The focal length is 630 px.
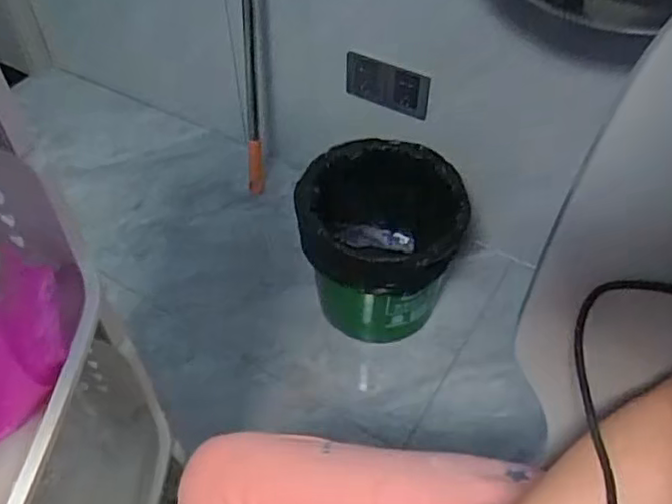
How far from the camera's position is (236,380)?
113.1 cm

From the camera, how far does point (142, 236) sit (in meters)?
1.36

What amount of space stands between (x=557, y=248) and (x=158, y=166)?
125.6cm

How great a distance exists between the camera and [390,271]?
3.159 ft

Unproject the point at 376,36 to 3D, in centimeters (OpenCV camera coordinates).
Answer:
(9.0, -48.8, 141.2)

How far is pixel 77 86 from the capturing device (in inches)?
68.75

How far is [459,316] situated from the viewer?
3.886 ft

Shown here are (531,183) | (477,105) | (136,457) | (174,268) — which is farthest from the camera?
(174,268)

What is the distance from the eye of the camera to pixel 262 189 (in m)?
1.45

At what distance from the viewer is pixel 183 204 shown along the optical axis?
143.0 cm

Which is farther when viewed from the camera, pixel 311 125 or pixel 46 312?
pixel 311 125

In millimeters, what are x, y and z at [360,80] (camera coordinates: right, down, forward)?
(43, -313, 1142)

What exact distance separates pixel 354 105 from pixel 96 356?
1.02 metres

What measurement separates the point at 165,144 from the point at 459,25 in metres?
0.76

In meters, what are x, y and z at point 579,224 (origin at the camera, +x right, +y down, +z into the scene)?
(0.148, -0.017, 0.391)

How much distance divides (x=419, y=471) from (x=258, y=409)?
0.62 m

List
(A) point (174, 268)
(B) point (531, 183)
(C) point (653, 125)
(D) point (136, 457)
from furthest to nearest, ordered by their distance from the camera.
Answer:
(A) point (174, 268) > (B) point (531, 183) > (D) point (136, 457) > (C) point (653, 125)

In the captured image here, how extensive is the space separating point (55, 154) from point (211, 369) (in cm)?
71.9

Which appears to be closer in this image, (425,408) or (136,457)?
(136,457)

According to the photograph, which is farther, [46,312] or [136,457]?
[136,457]

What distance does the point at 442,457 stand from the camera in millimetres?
530

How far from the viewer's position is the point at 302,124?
1.59 meters
